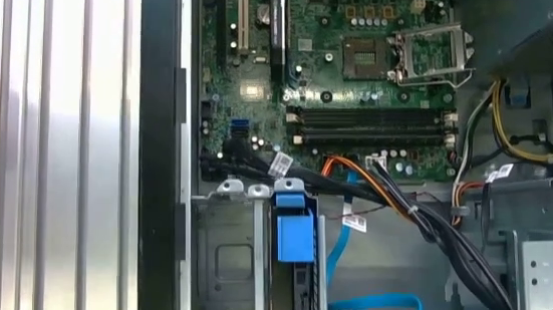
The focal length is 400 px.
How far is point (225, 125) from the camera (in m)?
0.373
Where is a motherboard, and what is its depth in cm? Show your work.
Location: (333, 41)
Edge pixels: (202, 60), (461, 60)
Apparent size = 461 - 202 = 259 px
Physical size ~ 24.2 cm
Distance from the camera = focal length * physical size / apparent size = 400 * 24.2 / 259 = 37.4 cm
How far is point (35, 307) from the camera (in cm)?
37.3
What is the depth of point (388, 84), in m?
0.384
